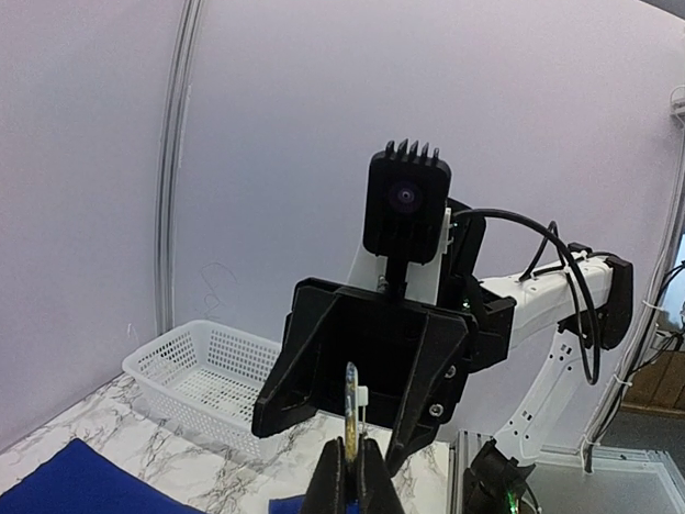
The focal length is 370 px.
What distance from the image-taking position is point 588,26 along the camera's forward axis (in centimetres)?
46.8

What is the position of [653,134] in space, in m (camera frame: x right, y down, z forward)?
(0.554, -0.222, 0.474)

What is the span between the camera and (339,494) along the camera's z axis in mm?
65

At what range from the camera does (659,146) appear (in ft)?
1.56

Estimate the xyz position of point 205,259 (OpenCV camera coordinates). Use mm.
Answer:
(-302, 5, 783)

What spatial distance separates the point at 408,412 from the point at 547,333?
0.61 metres

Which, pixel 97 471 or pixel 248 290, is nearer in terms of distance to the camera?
pixel 97 471

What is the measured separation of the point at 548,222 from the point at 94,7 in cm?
87.9

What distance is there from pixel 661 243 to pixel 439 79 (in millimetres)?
508

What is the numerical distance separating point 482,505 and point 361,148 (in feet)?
2.06

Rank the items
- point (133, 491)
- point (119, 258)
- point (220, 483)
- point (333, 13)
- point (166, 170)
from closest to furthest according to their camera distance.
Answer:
point (133, 491), point (220, 483), point (333, 13), point (119, 258), point (166, 170)

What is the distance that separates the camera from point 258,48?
2.135 ft

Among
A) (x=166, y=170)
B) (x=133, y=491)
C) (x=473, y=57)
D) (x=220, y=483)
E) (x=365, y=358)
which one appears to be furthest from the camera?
(x=166, y=170)

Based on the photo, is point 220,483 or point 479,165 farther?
point 479,165

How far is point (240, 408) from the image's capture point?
681mm

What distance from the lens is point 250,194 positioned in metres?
0.72

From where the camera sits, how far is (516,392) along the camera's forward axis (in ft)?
2.14

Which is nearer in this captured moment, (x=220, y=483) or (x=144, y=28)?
(x=220, y=483)

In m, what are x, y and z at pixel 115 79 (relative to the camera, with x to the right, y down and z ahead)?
(-0.425, -0.333, 0.552)

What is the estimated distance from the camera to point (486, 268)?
61.6 centimetres

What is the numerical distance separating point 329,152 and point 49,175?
1.644 ft

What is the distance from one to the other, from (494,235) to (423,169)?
1.636 feet

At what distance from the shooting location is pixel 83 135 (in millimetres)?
524
